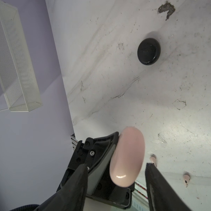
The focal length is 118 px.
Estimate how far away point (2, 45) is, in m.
0.450
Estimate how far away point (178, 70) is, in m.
0.229
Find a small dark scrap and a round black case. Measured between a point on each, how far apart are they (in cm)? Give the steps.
Small dark scrap: pixel (166, 8), depth: about 21.6 cm
Round black case: pixel (149, 51), depth: about 23.7 cm
Gap in the image plane: about 6.9 cm
Depth gap = 23.7 - 21.6 = 2.1 cm
Straight-line distance = sqrt(gap in the image plane^2 + depth gap^2) = sqrt(6.9^2 + 2.1^2) = 7.2 cm
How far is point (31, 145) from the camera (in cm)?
58.0
